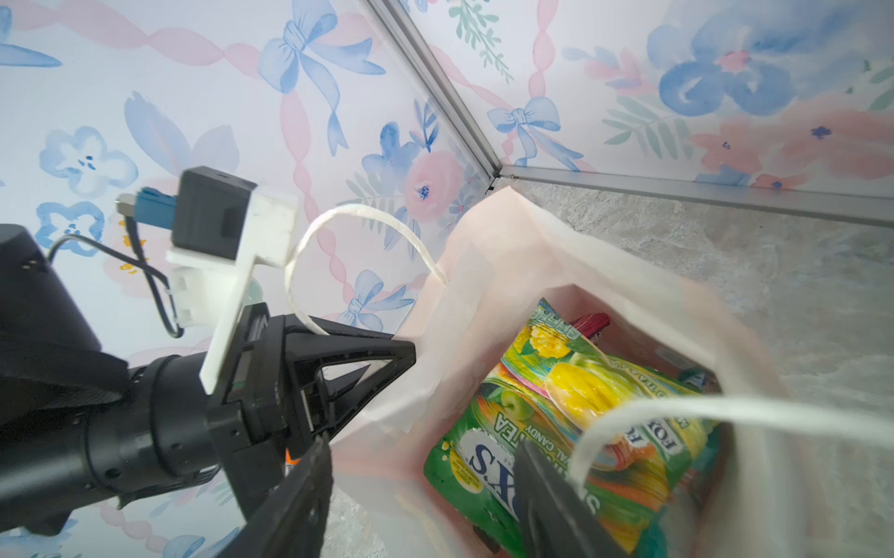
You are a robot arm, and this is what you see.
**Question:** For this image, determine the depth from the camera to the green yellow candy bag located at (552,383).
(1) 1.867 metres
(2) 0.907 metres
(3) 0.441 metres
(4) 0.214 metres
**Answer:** 4

